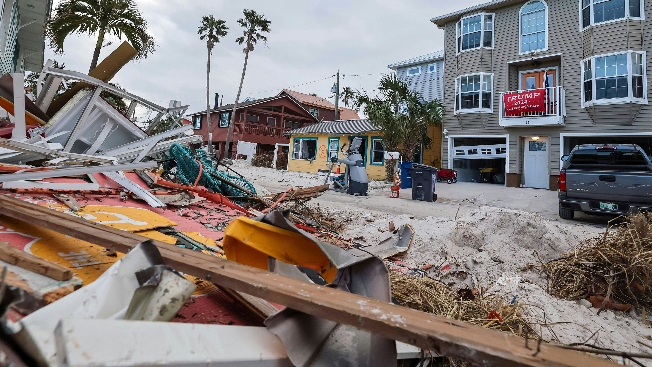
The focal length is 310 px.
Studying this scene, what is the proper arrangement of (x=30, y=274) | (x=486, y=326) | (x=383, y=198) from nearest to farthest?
(x=30, y=274) → (x=486, y=326) → (x=383, y=198)

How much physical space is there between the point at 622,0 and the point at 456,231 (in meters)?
15.8

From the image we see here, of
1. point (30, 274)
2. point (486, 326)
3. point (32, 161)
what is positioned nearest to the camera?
point (30, 274)

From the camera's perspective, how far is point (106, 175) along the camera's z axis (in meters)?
4.12

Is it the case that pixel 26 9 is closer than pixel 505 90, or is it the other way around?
pixel 26 9

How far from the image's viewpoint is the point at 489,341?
3.27 feet

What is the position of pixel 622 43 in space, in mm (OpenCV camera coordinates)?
(12149, -5722, 12750)

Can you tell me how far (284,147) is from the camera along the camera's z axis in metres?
31.5

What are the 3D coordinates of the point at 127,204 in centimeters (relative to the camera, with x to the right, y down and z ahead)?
(-219, 23, 345)

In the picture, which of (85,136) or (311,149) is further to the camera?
(311,149)

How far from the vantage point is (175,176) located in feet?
19.4

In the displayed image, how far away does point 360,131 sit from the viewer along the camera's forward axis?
18.9m

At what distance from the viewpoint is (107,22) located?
28.1ft

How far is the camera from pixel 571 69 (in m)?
14.1

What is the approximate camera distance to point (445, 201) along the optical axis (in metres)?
10.9

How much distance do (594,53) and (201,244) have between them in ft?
57.2

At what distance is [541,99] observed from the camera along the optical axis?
45.6 feet

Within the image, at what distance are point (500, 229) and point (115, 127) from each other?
558 cm

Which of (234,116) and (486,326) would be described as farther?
(234,116)

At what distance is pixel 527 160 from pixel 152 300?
17.4 metres

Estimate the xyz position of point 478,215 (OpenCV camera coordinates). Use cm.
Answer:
(213, 45, 436)

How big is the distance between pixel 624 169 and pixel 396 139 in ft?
32.0

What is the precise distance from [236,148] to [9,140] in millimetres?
27585
